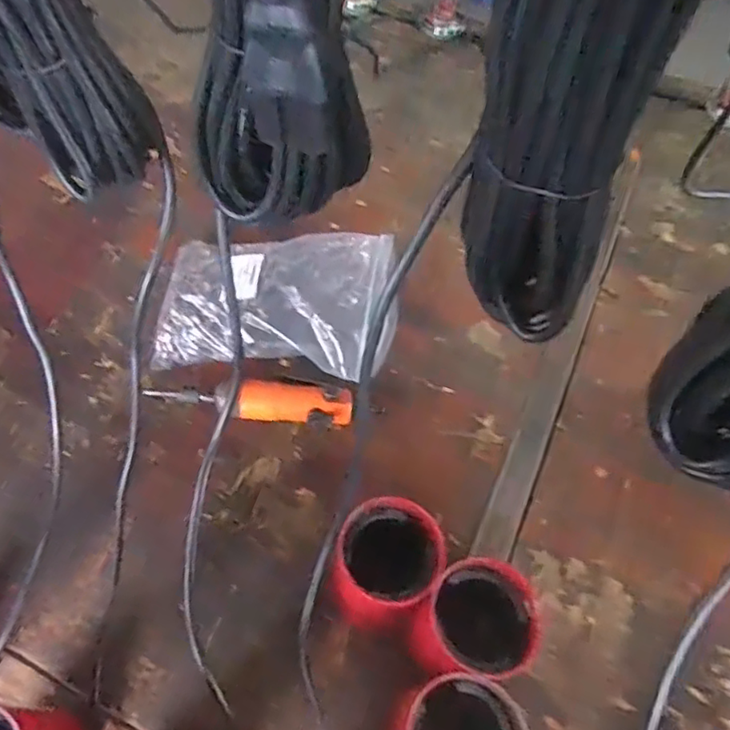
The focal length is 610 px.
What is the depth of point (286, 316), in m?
0.618
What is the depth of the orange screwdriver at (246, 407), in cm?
64.4
